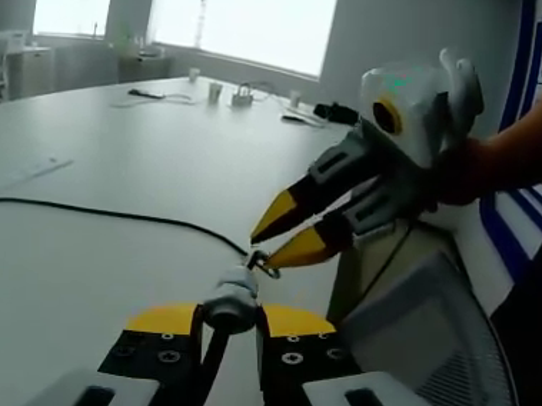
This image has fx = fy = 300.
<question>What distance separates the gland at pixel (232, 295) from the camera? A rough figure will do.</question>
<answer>0.1 m.</answer>
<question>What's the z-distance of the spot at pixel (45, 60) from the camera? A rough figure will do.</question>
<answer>2.5 m.</answer>
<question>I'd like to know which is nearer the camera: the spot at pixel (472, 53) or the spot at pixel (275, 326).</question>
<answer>The spot at pixel (275, 326).</answer>
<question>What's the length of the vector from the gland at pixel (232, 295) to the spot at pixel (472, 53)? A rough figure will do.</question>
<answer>2.7 m.</answer>
